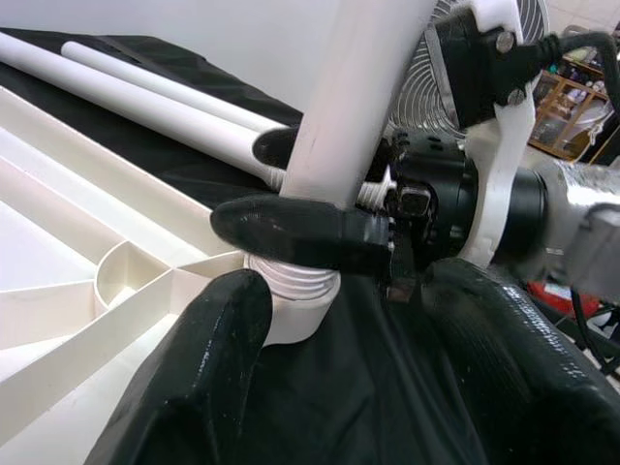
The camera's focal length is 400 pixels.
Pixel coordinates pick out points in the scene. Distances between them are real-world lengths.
distance from point (305, 363) to point (550, 236) - 140 mm
camera depth of point (33, 140) - 274 mm
Distance (point (12, 232), point (103, 128)) - 162 mm
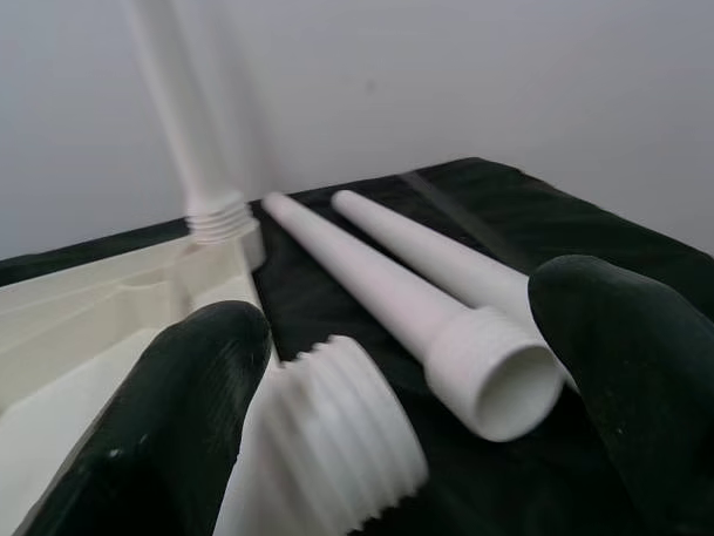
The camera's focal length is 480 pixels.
distance from point (660, 287) to point (269, 103) - 490 mm
camera depth of point (231, 256) - 343 mm
Distance (point (210, 402), point (604, 273)) - 70 mm
